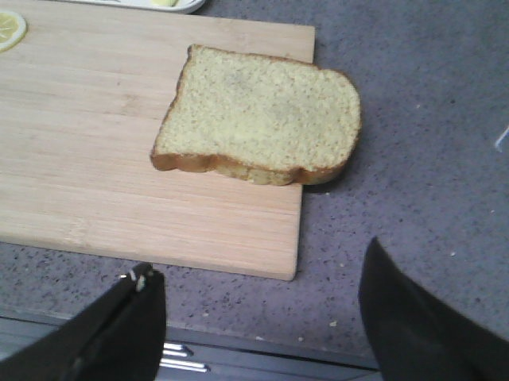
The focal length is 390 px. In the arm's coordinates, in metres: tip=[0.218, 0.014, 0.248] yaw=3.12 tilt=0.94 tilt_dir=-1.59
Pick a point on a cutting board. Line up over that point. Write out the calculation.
Cutting board: at (89, 78)
Where the gripper would land: (262, 361)
Offset right in the picture ≈ -0.140 m
Offset up in the picture ≈ 0.216 m
Picture right, in the arm's axes = (cos(yaw), sin(yaw)) = (cos(3.12), sin(3.12)) = (-1.000, 0.022)
Picture up, in the arm's axes = (-sin(yaw), cos(yaw)) = (-0.022, -1.000)
Move = offset right * picture right + offset up * picture up = -0.140 * (-1.000, 0.022) + 0.216 * (-0.022, -1.000) = (0.135, -0.219) m
New position = tip + move = (0.218, 0.014) + (0.135, -0.219) = (0.353, -0.205) m
Distance to move = sqrt(0.135^2 + (-0.219)^2) = 0.257 m
Lined up already (within 0.02 m)? 0.257 >= 0.02, so no
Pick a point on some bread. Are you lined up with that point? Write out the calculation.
Bread: at (257, 118)
Where the gripper would land: (262, 361)
Offset right in the picture ≈ 0.000 m
Offset up in the picture ≈ 0.159 m
Picture right, in the arm's axes = (cos(yaw), sin(yaw)) = (cos(3.12), sin(3.12)) = (-1.000, 0.022)
Picture up, in the arm's axes = (-sin(yaw), cos(yaw)) = (-0.022, -1.000)
Move = offset right * picture right + offset up * picture up = 0.000 * (-1.000, 0.022) + 0.159 * (-0.022, -1.000) = (-0.003, -0.159) m
New position = tip + move = (0.218, 0.014) + (-0.003, -0.159) = (0.215, -0.145) m
Distance to move = sqrt((-0.003)^2 + (-0.159)^2) = 0.159 m
Lined up (within 0.02 m)? 0.159 >= 0.02, so no
